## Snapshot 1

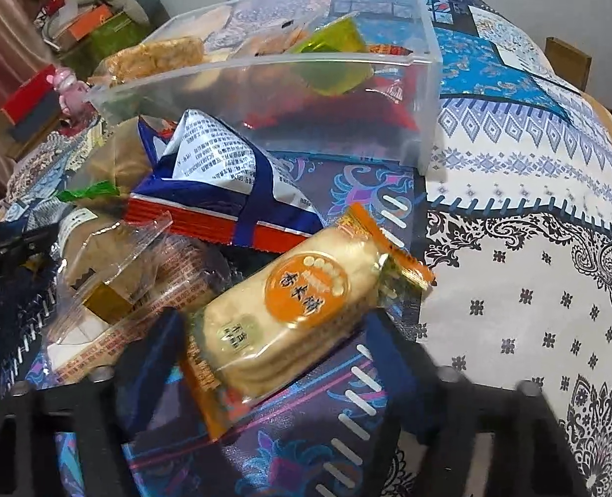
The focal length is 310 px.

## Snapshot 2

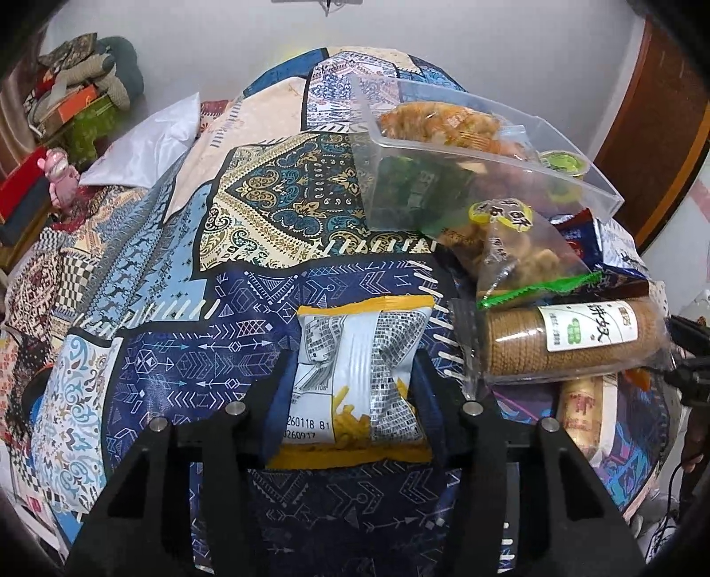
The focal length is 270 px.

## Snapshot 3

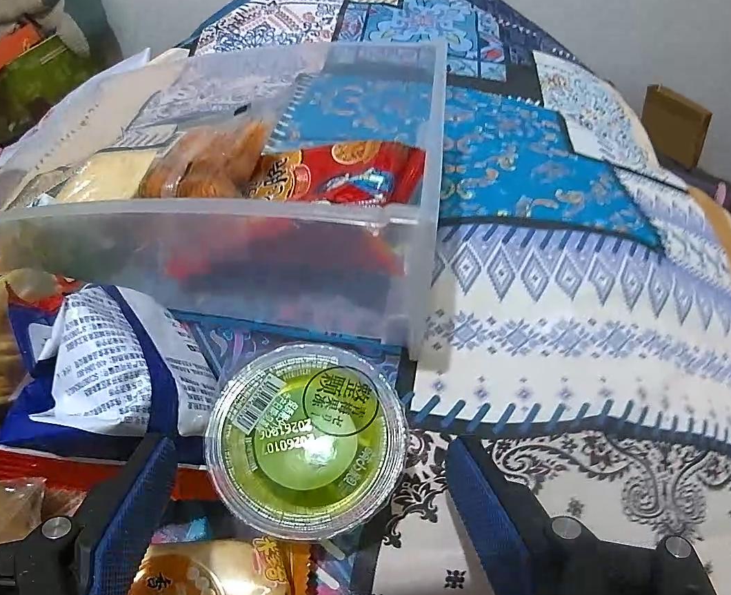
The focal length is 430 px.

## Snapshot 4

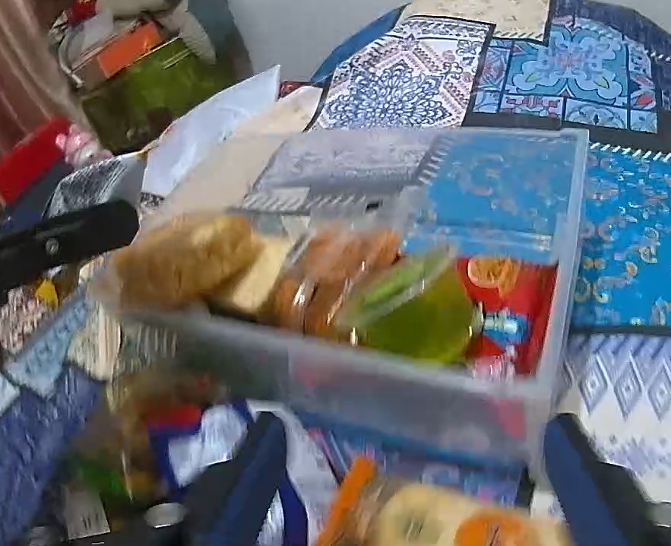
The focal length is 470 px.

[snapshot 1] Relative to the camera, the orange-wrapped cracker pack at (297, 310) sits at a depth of 102 mm.
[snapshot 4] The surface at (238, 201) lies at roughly 431 mm from the camera.
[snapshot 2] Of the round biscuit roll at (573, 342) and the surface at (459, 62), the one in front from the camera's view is the round biscuit roll at (573, 342).
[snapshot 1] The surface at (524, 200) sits 137 mm from the camera.
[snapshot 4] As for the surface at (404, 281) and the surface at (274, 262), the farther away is the surface at (274, 262).
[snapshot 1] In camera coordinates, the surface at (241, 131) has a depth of 181 mm.
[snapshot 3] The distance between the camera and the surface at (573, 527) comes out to 69 mm.
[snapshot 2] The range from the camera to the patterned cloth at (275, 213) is 193 mm.
